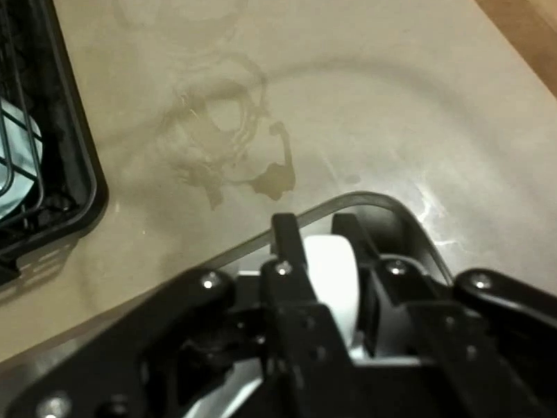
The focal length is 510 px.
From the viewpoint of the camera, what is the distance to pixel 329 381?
8.2 centimetres

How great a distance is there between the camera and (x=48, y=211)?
0.325 meters

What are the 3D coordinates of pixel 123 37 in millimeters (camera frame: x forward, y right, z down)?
(380, -119, -132)

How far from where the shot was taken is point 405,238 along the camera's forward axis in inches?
11.83

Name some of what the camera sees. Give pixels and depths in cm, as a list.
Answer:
- white handle (336, 277): 14.7 cm
- dish rack (72, 194): 33.4 cm

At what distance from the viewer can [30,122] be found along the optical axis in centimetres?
31.5

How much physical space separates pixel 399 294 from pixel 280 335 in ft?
0.118

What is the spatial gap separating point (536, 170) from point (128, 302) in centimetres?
24.0

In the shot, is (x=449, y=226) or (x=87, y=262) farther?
(x=87, y=262)

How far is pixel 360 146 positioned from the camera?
1.000 ft

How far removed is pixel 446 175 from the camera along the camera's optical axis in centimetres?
28.8

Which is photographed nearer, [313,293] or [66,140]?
[313,293]

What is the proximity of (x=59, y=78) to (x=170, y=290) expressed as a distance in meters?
0.314

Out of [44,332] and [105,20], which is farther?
[105,20]

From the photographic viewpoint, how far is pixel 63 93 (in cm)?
36.4

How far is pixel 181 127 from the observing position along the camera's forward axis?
0.339m

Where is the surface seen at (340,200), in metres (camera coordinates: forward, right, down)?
(0.298, 0.035, -0.005)

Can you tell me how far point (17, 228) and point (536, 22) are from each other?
1.308 m
